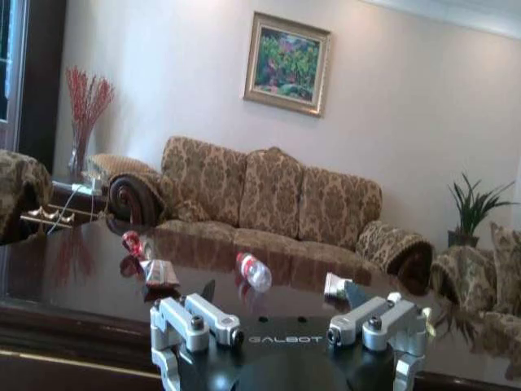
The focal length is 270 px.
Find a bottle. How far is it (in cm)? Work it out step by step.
Position in the image: (254, 270)
Endpoints: (246, 279), (261, 263)
Size in the image = √((261 - 246)² + (279 - 263)²) = 22 px
Real size ≈ 7.3 cm
Depth = focal length × real size / size in the image = 270 × 7.3 / 22 = 89.6 cm
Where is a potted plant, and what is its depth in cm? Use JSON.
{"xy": [475, 205], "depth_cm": 252.7}
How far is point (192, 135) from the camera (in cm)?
264.4
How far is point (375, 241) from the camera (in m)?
2.095
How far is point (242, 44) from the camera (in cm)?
263.0
